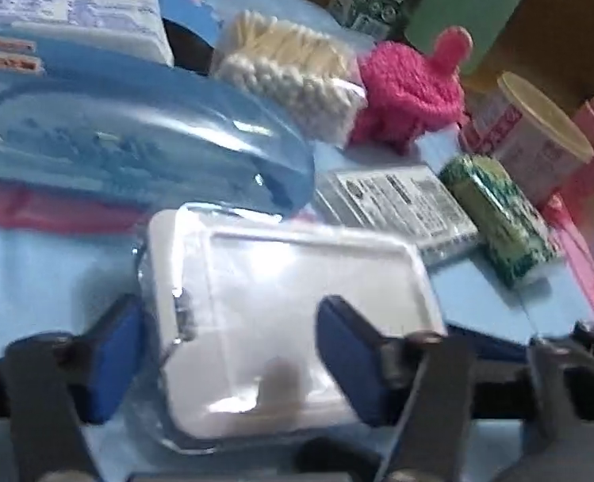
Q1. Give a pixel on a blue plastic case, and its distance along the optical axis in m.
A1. (x=100, y=120), 0.174 metres

